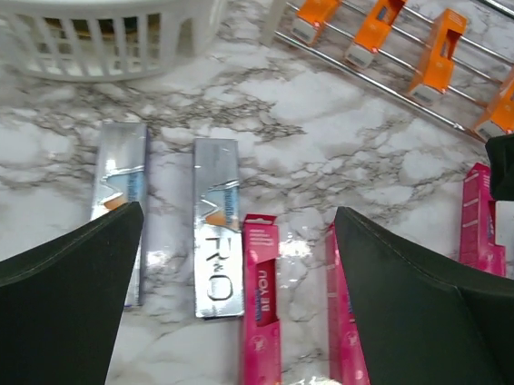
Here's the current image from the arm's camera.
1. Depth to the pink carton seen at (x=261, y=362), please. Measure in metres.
~0.331 m
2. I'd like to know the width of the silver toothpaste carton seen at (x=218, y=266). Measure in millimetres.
~47 mm
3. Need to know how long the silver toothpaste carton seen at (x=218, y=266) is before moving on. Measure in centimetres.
~18.3 cm
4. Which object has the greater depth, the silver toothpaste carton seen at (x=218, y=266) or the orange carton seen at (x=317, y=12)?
the orange carton
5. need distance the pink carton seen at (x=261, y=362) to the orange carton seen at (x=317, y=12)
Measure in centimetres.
~41.6 cm
